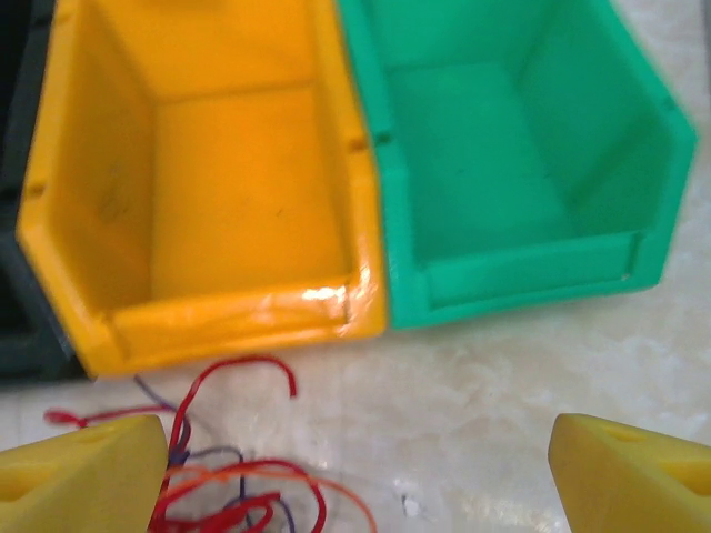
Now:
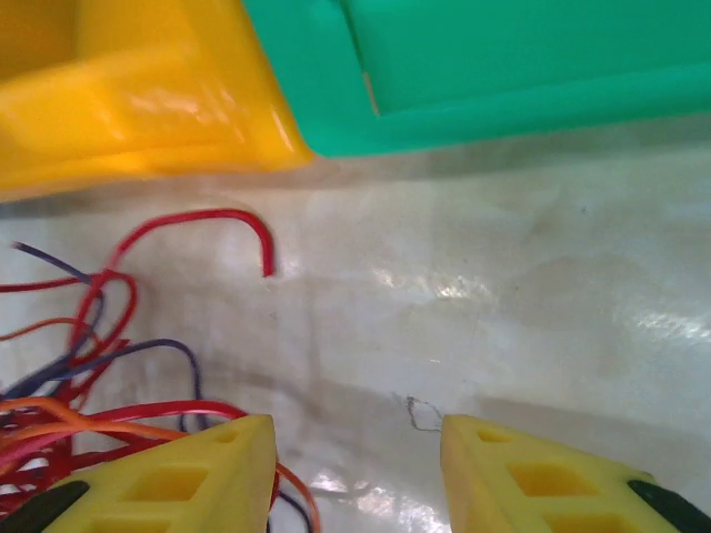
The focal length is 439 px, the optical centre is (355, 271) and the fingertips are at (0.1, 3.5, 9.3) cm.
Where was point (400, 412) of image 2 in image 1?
[396, 504]
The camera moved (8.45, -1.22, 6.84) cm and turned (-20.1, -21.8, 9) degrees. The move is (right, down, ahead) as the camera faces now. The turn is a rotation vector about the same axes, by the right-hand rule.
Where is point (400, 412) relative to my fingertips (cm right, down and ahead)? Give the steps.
Same point in image 1: (396, 504)
Lens distortion: small
With the camera's turn undone = (396, 504) rotated by (20.1, 21.8, -9) degrees = (591, 325)
Parallax in x = 591 - 400 = 191 px
Pixels from centre = 591 - 355 = 236 px
Depth = (focal length · move right - pixels from centre · move ahead) / parallax = (439 · 8.45 - 236 · 6.84) / 191 = (3709.55 - 1614.24) / 191 = 2095.31 / 191 = 11.0 cm
Right of the camera = (x - centre x) · depth / focal length = (400 - 355) · 11.0 / 439 = 1.1 cm
Down from the camera = (y - centre y) · depth / focal length = (412 - 271) · 11.0 / 439 = 3.5 cm
Offset = (right, down, depth) - fingertips = (1.1, 3.5, 11.0) - (0.1, 3.5, 9.3) = (1.0, 0.0, 1.7) cm
Between the fingers? maybe
